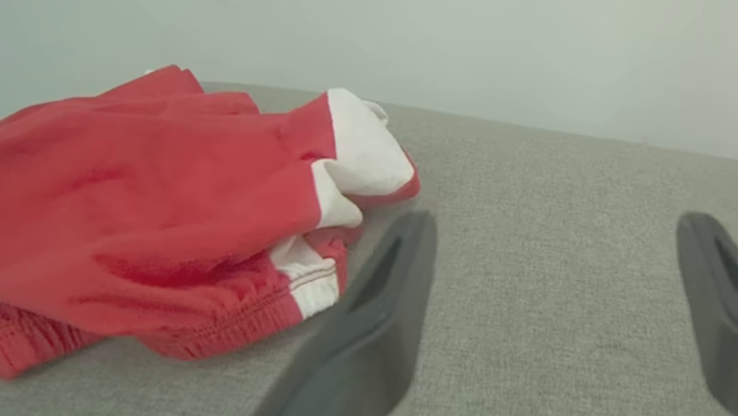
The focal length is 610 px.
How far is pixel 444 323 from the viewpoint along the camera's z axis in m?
0.262

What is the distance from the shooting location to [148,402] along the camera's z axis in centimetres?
24.1

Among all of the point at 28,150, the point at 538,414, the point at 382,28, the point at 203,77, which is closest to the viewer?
the point at 538,414

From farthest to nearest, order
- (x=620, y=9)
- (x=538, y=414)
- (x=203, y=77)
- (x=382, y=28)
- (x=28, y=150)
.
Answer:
(x=203, y=77) > (x=382, y=28) > (x=620, y=9) > (x=28, y=150) > (x=538, y=414)

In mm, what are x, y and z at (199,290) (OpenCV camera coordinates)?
(-57, 29, 232)

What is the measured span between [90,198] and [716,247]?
28.2 centimetres

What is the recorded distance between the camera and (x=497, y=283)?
28.1 cm

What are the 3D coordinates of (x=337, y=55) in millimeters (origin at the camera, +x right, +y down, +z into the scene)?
(-29, -157, 651)

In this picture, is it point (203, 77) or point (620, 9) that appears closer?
point (620, 9)

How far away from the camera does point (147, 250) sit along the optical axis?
232 millimetres

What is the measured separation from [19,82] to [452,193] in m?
0.596

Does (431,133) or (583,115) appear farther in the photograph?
(583,115)

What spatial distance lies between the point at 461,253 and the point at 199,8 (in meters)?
0.475

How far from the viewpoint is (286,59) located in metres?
0.666

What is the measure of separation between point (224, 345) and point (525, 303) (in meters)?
0.125

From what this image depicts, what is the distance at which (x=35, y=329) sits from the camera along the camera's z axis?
0.251m

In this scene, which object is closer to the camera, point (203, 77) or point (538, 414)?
point (538, 414)

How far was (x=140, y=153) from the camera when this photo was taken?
1.069 ft

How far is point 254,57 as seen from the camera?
2.216 ft

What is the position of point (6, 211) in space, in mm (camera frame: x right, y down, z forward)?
(-149, 1, 297)

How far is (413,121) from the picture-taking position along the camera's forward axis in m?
0.446

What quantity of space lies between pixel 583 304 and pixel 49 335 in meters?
0.211
